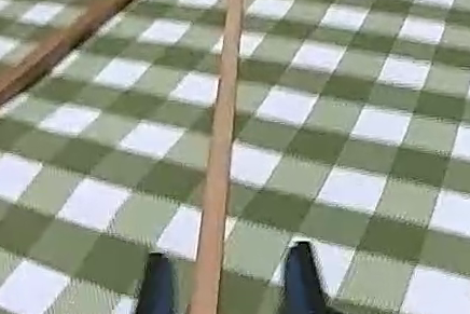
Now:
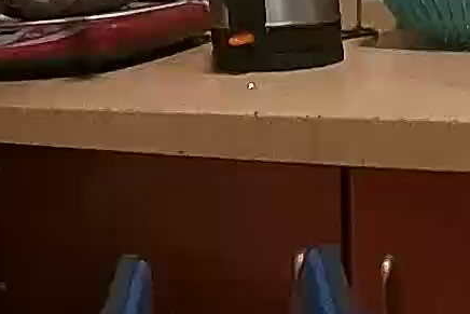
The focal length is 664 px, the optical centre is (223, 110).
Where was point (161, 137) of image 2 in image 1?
out of view
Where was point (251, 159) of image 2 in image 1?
out of view
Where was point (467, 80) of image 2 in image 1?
out of view
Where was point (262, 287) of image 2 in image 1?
out of view
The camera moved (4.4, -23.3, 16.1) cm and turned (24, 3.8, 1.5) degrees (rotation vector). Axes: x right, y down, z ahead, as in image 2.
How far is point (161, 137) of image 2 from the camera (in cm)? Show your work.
Match in image 1: out of view, so can't triangulate
Depth: about 55.3 cm
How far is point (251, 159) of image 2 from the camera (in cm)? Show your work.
Match in image 1: out of view, so can't triangulate
Depth: about 53.7 cm
